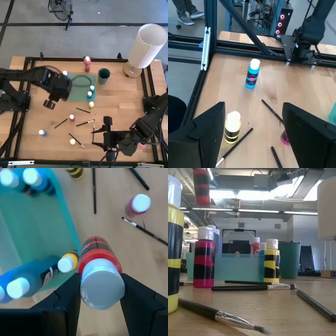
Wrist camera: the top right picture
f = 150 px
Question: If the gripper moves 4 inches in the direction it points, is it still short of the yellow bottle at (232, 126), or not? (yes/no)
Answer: Yes.

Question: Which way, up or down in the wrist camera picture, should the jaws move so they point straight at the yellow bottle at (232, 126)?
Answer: down

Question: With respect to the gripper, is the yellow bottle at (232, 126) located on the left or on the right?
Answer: left

